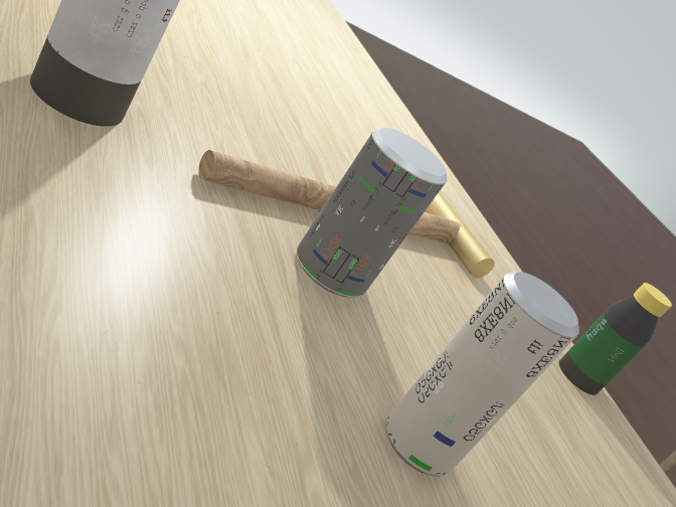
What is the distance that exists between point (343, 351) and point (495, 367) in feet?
0.442

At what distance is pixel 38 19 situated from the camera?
693 millimetres

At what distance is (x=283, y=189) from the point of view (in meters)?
0.650

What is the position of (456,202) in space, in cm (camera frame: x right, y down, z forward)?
(14.3, -6.1, 92.1)

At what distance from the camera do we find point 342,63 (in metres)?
1.138

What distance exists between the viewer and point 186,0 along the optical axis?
97.1cm

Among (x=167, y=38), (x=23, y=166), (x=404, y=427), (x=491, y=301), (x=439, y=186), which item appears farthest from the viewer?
(x=167, y=38)

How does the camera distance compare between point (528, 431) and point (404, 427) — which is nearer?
point (404, 427)

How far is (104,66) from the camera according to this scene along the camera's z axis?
1.864 ft

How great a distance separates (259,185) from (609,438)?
1.207 ft

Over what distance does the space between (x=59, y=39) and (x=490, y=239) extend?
0.517 metres

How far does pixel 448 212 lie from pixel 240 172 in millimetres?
267

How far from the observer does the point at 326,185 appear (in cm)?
68.2

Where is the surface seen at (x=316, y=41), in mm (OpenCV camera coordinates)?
(-33, -321, 1156)

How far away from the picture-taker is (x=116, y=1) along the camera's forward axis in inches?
21.35

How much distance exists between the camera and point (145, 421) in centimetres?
38.9

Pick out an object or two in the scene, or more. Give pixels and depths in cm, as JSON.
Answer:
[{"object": "can", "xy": [370, 212], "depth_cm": 55.4}, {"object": "bottle", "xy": [614, 339], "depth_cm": 67.3}, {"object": "hammer", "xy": [320, 192], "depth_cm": 67.3}]

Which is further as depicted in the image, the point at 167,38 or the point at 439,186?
the point at 167,38
